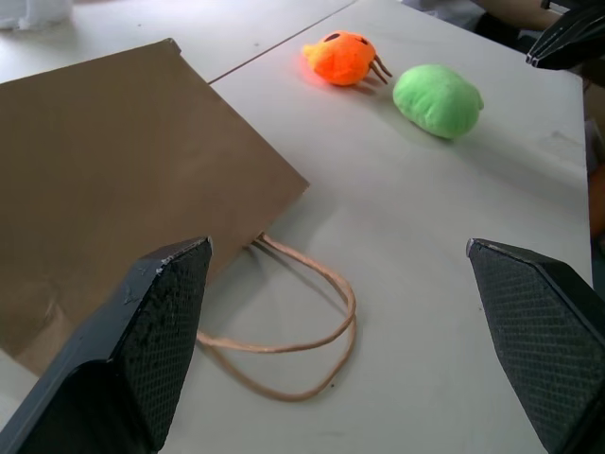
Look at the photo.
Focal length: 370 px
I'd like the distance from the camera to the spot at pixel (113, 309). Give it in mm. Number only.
63
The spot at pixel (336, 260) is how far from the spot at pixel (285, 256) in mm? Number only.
36
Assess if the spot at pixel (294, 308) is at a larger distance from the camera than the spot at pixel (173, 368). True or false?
True.
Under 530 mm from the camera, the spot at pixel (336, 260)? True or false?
True.
